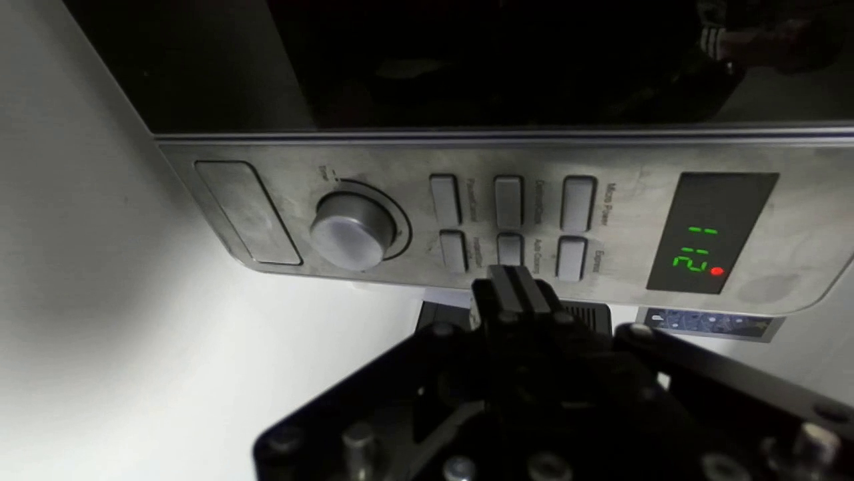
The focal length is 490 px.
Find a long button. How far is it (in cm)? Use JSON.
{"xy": [508, 182], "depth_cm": 15.1}
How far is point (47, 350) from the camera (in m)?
0.160
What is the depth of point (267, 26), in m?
0.133
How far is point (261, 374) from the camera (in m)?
0.276
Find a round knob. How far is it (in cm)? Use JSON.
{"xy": [354, 228], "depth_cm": 17.0}
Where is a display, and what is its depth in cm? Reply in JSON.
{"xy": [718, 199], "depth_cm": 14.0}
